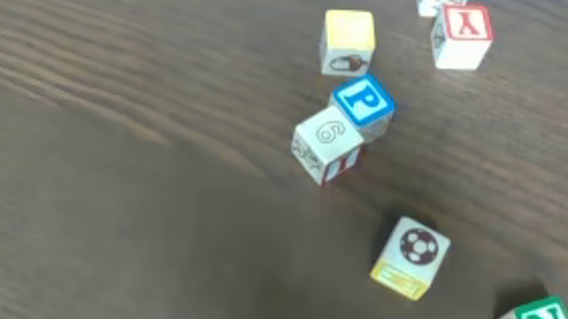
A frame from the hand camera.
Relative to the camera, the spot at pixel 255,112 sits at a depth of 42.2 centimetres.
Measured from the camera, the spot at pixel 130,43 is 44.1 centimetres away.
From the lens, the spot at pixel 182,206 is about 38.7 centimetres away.
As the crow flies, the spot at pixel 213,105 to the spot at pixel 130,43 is 7.4 centimetres.
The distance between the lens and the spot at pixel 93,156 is 39.9 centimetres.
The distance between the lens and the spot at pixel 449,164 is 41.6 centimetres.
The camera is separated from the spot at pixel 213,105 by 42.2 centimetres.
